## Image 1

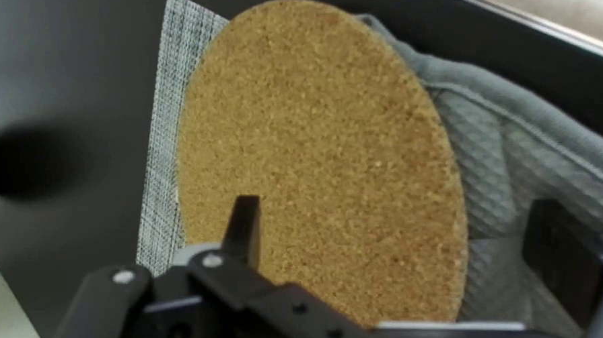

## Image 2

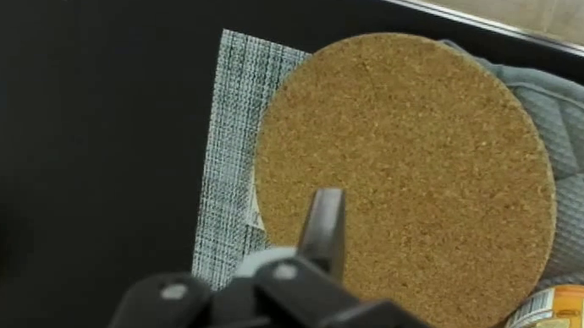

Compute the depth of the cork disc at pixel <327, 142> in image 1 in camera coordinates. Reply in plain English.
Roughly 18.4 centimeters from the viewpoint.

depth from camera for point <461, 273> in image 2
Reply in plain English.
Somewhere near 32.7 centimeters.

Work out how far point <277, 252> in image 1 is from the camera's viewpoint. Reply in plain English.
21.8 centimeters or so.

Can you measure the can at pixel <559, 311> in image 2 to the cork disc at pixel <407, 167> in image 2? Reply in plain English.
I'd say 10.5 centimeters.

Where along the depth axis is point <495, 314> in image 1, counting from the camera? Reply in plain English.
It's about 16.0 centimeters away.

